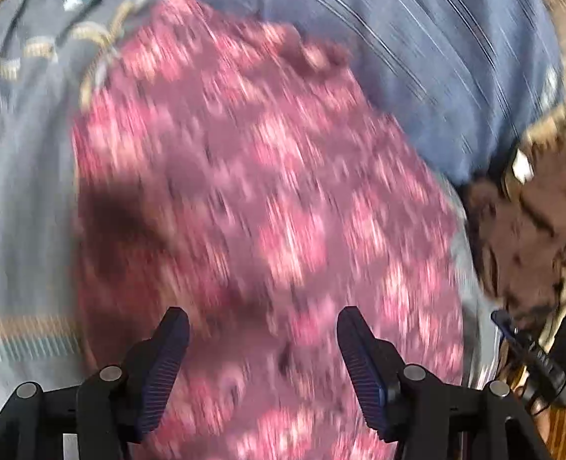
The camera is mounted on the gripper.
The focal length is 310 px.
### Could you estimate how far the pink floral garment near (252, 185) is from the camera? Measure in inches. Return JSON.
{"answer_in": 8.4}

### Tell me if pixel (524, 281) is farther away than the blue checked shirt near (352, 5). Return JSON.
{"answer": true}

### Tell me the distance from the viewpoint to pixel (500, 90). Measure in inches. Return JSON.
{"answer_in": 16.9}

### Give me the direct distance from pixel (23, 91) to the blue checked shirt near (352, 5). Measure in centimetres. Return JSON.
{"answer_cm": 36.0}

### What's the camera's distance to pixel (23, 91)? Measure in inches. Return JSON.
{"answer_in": 5.6}

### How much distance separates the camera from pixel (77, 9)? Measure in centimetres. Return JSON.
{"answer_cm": 18.7}

